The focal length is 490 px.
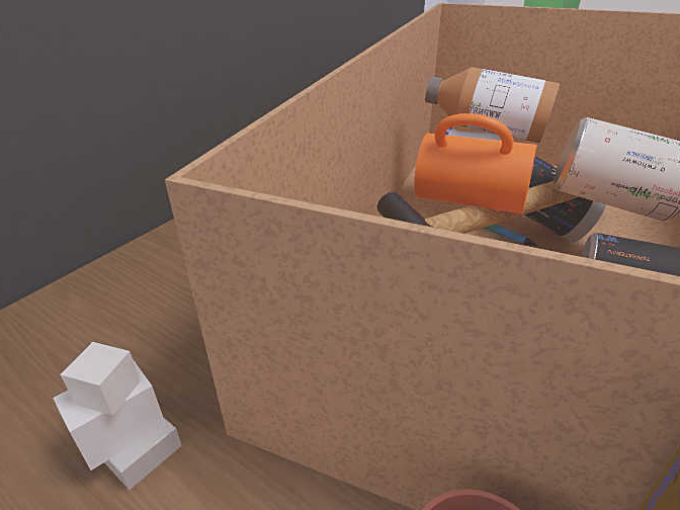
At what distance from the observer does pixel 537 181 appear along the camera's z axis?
545mm

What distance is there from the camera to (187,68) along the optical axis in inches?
23.53

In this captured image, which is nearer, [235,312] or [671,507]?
[671,507]

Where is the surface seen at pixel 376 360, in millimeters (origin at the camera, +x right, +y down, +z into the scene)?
(20, 57, 265)

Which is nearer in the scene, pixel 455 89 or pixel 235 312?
pixel 235 312

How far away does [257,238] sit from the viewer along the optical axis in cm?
25.0

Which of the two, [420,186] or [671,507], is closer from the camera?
[671,507]

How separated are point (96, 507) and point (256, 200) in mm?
257

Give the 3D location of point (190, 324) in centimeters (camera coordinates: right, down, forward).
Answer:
(-14.8, 6.9, 48.3)

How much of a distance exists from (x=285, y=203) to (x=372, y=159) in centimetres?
34.2

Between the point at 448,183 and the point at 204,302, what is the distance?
26.9cm

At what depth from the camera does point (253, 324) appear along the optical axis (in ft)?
0.95

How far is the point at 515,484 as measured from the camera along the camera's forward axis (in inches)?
10.84

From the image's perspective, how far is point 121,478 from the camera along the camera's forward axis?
0.34 metres

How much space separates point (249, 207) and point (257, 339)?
0.09m

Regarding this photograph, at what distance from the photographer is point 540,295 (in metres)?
0.20

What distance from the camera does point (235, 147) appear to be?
0.30 m
